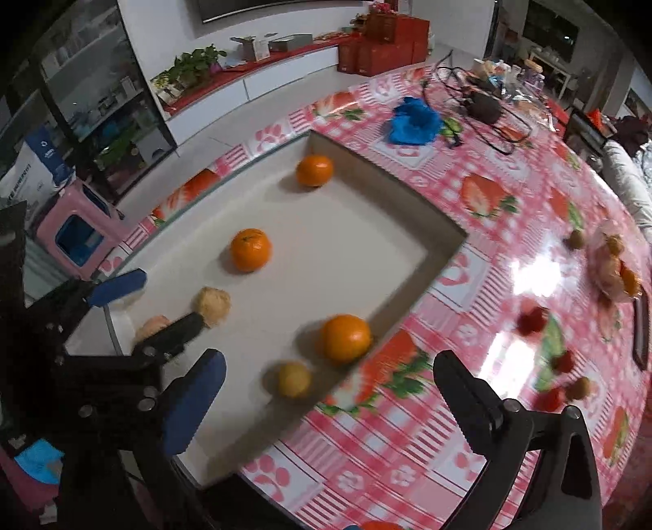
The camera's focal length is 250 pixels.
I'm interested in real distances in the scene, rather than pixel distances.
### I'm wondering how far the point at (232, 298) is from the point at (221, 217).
About 9.4 cm.

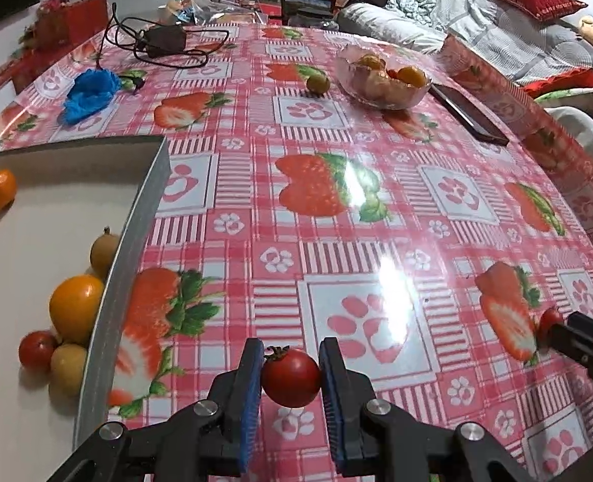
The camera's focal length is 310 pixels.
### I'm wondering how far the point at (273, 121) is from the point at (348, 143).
About 7.5 cm.

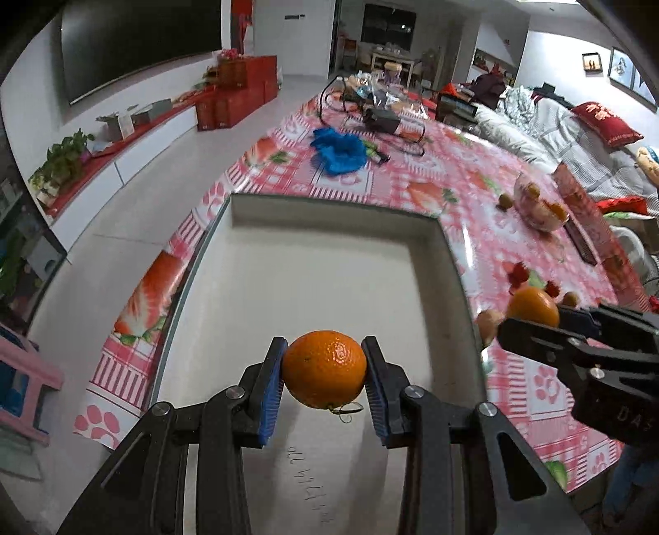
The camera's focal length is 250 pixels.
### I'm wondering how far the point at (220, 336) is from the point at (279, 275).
About 7.1 cm.

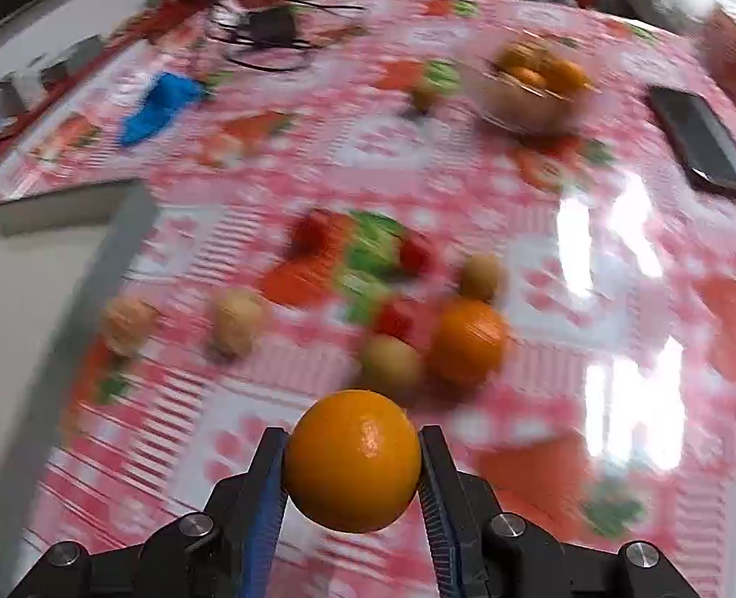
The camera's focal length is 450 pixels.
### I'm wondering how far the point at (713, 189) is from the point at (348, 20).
About 48.8 cm.

